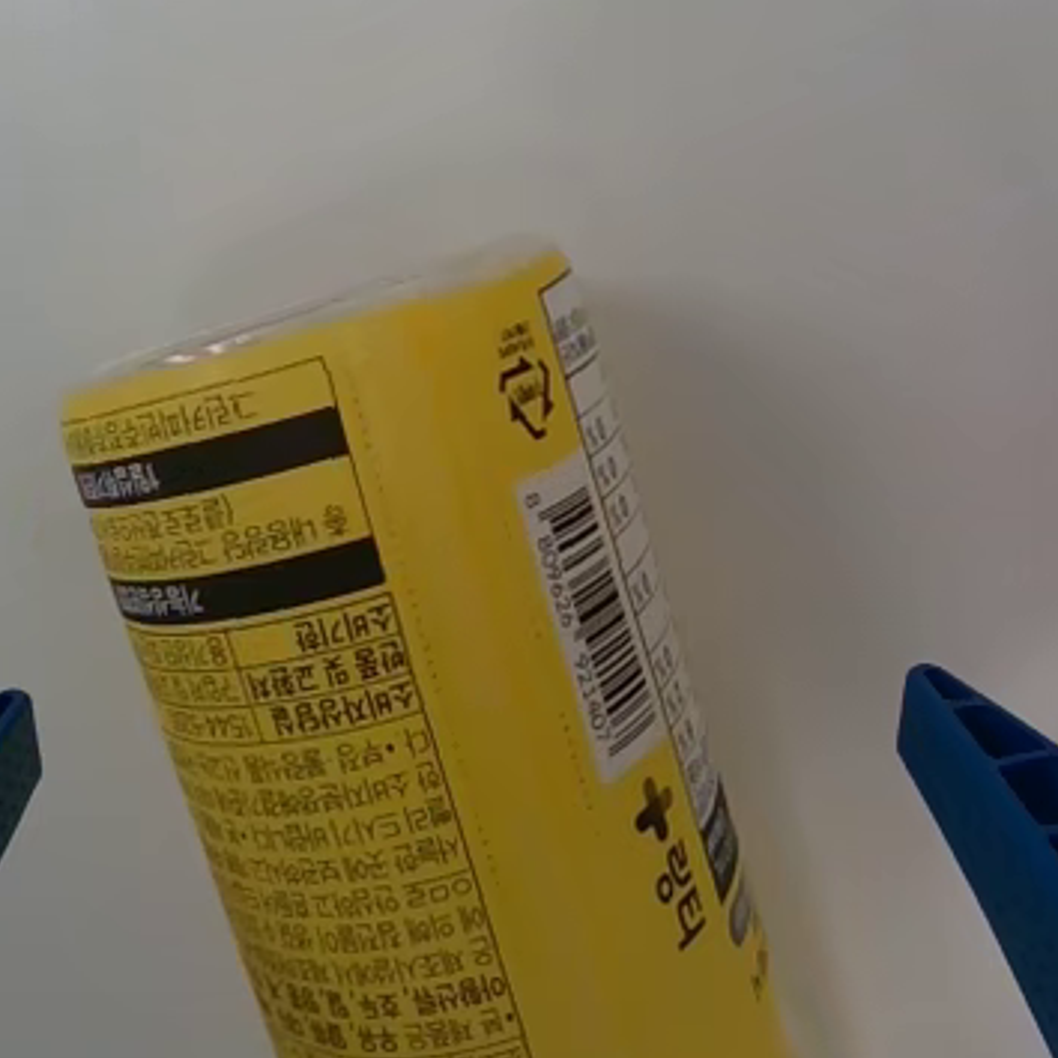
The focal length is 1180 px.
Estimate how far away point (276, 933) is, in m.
0.125
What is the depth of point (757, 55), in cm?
16.4
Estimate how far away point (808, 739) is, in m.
0.177
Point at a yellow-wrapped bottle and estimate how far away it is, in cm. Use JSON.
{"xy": [476, 820], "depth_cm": 11.7}
